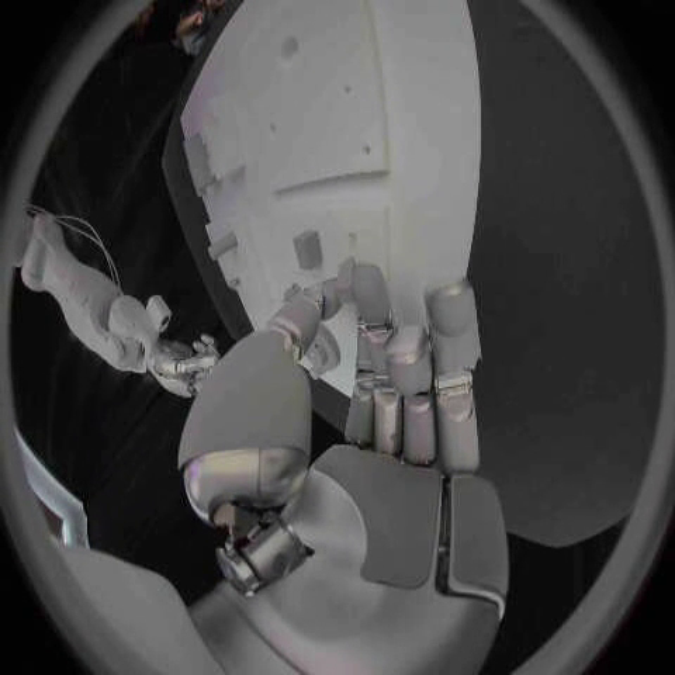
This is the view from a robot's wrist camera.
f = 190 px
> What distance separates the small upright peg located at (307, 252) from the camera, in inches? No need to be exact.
approx. 5 in
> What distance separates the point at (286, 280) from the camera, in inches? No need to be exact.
approx. 9 in
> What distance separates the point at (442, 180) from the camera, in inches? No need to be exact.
approx. 3 in
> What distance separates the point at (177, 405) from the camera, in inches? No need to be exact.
approx. 37 in
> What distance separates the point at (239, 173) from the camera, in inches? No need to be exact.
approx. 7 in
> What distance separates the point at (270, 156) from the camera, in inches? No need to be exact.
approx. 5 in
